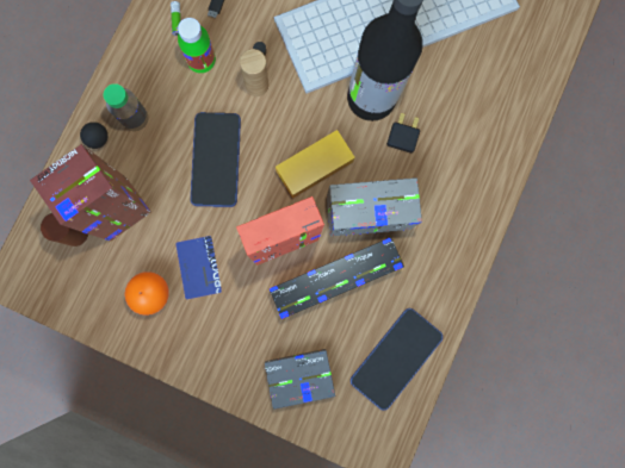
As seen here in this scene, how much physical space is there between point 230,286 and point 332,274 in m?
0.152

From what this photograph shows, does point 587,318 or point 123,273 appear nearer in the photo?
point 123,273

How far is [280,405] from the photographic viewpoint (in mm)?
800

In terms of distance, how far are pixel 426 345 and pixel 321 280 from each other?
0.180 meters

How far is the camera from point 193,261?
847 mm

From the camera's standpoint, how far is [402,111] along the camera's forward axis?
885 mm

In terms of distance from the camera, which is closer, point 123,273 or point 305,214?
point 305,214

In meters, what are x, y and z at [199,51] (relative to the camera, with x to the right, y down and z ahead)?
(-0.160, -0.259, 0.812)

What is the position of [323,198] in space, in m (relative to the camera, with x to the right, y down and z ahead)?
(0.017, -0.054, 0.865)

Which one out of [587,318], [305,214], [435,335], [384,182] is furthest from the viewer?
[587,318]

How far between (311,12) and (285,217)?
38.0cm

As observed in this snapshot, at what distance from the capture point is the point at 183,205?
33.75 inches

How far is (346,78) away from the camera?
2.915 ft

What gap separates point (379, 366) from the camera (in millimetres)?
830

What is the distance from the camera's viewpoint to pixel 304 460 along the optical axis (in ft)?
5.205

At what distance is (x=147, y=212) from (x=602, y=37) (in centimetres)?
155.2

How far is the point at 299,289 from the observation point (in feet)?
2.659
